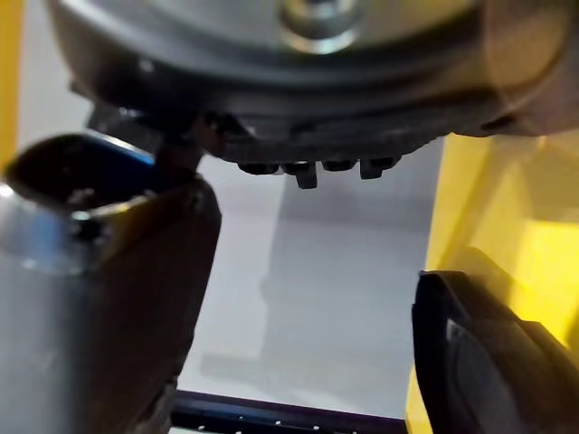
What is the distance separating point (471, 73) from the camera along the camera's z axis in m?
0.048

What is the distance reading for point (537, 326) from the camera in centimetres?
8.8

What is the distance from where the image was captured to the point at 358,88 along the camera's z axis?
0.045 meters

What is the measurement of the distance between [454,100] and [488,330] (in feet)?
0.241

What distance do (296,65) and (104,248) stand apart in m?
0.039

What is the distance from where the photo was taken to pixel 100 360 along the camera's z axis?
0.143 feet

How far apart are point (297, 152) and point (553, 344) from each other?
94 mm

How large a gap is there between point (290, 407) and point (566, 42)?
0.529 meters

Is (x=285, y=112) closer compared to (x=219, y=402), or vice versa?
(x=285, y=112)

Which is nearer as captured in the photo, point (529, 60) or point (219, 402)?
point (529, 60)

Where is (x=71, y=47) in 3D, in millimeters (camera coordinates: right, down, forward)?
(-35, -28, 42)

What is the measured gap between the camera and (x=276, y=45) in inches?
1.59

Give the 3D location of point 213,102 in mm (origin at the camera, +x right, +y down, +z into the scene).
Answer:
(-14, -20, 46)

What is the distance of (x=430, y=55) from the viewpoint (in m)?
0.044

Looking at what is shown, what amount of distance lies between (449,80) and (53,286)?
7.0 cm

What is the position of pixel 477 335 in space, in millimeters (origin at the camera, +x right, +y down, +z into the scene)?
(57, 35, 85)

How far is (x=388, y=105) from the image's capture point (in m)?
0.049

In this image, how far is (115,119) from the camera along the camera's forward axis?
0.045 metres

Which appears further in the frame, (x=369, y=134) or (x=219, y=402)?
(x=219, y=402)

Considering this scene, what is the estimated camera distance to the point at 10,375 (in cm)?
4.1
